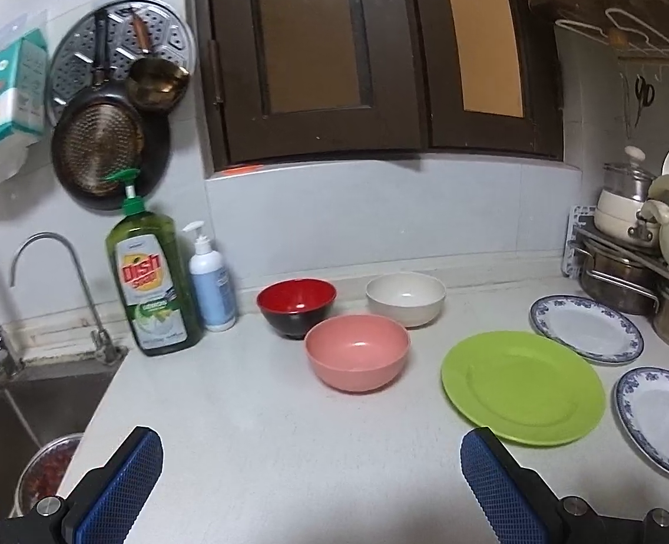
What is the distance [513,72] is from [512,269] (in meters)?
0.44

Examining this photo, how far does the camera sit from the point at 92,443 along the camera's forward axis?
33.8cm

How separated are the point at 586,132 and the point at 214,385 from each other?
88.3cm

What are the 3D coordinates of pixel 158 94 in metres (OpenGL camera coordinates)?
(-0.253, 0.276, -0.449)

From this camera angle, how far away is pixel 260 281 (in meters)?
0.64

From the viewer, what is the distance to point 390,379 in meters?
0.41

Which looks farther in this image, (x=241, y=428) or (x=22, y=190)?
(x=22, y=190)

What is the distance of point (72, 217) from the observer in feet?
1.75

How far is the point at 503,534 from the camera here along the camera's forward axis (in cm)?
6.9

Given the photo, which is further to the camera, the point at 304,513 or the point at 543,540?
the point at 304,513

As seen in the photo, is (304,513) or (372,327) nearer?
(304,513)

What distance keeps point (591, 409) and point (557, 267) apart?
466 mm

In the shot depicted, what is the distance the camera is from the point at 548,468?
0.906ft

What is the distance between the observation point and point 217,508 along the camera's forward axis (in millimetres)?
267

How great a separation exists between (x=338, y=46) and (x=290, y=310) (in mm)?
483

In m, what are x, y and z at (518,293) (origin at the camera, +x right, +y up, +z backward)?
(0.365, -0.031, -0.653)

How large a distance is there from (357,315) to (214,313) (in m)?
0.24

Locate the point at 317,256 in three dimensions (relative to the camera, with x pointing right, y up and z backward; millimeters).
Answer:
(-31, 28, -643)

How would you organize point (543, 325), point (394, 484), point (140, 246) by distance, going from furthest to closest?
point (543, 325), point (140, 246), point (394, 484)

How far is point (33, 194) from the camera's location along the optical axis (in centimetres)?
50.1

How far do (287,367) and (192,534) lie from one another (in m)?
0.27

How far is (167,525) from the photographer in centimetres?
24.4

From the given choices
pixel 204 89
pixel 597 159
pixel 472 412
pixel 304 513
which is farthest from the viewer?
pixel 597 159
